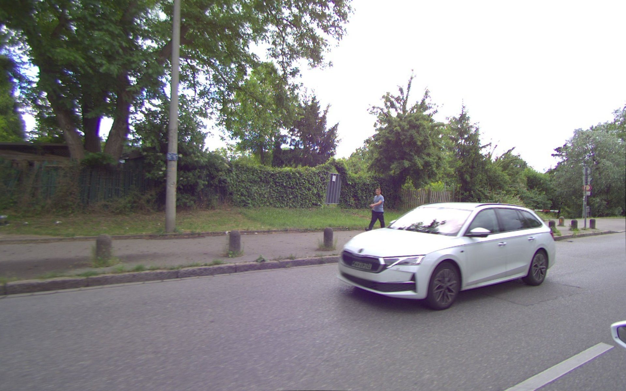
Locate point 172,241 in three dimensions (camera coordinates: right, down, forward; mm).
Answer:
(-3808, 1116, 8568)

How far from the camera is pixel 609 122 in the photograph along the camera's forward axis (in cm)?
5360

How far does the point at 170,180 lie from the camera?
31.6 feet

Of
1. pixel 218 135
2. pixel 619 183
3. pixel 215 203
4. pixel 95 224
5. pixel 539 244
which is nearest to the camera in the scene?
pixel 539 244

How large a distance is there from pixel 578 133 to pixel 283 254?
4736cm

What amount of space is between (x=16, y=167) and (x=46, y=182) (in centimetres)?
110

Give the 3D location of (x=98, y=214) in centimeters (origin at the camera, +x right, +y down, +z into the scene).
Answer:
(-727, 52, 1074)

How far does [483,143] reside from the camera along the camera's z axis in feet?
94.8

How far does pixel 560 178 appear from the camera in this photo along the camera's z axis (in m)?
41.7

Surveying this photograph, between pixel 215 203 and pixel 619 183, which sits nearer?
pixel 215 203

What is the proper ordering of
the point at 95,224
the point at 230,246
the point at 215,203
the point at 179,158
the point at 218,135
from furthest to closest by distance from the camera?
the point at 218,135 → the point at 215,203 → the point at 179,158 → the point at 95,224 → the point at 230,246

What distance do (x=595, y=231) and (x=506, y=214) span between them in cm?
1393

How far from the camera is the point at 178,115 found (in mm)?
12223

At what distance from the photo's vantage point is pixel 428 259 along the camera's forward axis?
15.9 feet

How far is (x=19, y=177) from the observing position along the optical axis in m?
10.4

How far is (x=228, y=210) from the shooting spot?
13.5m

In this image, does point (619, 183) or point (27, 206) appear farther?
point (619, 183)

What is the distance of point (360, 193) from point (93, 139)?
13.6m

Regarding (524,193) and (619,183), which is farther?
(619,183)

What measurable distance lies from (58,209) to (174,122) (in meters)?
4.70

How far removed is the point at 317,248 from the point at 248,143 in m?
29.1

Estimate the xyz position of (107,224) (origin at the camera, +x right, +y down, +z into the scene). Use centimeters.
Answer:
(-649, 81, 1002)

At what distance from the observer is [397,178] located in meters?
21.4
